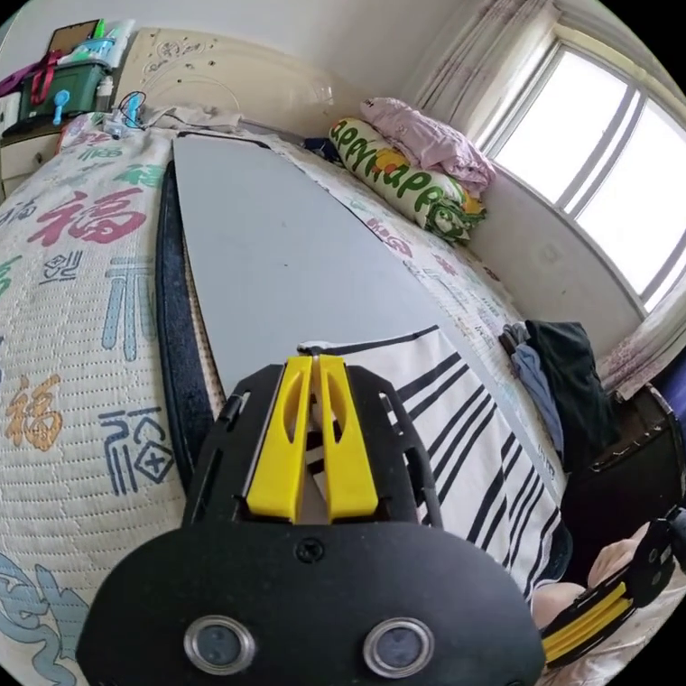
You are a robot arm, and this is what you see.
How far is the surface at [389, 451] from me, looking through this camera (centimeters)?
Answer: That's 7.5 centimeters.
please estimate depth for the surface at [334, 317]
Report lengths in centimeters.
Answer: It's roughly 40.7 centimeters from the lens.
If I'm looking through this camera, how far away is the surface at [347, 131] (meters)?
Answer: It's 1.576 meters away.
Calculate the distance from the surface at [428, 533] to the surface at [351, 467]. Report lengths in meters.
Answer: ~0.029 meters
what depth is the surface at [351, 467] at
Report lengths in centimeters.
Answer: The depth is 7.0 centimeters.
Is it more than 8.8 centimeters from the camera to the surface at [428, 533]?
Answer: No
